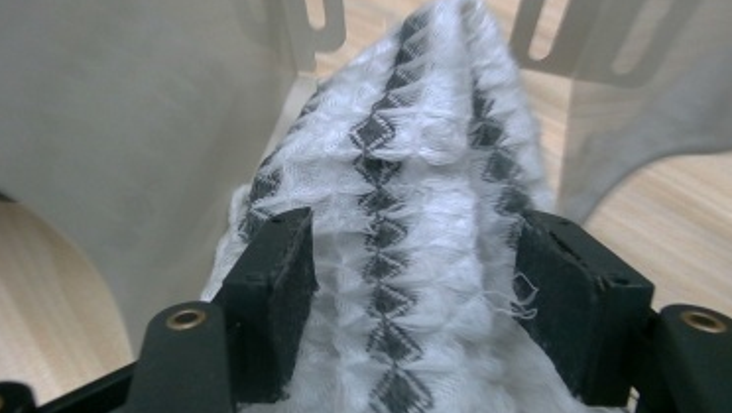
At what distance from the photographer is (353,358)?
8.7 centimetres

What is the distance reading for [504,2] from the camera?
20.3 centimetres

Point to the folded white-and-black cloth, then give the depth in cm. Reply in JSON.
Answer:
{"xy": [404, 242], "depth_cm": 9.4}

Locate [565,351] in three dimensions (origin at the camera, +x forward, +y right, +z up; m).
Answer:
(0.074, 0.035, -0.026)

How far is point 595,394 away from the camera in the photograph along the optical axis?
69 millimetres

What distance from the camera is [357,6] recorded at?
0.205 metres

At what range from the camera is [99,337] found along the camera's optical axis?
0.122m

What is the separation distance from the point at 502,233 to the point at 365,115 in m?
0.047

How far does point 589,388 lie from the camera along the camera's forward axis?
6.9cm

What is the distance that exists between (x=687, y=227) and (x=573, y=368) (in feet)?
0.309

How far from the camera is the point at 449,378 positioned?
82 mm

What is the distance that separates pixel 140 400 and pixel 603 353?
2.57 inches

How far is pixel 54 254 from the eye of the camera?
0.451 feet

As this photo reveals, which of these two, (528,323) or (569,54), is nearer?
(528,323)

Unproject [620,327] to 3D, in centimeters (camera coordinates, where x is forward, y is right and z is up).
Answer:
(6.5, 4.0, -1.9)

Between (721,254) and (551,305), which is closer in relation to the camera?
(551,305)

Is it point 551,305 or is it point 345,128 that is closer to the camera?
point 551,305
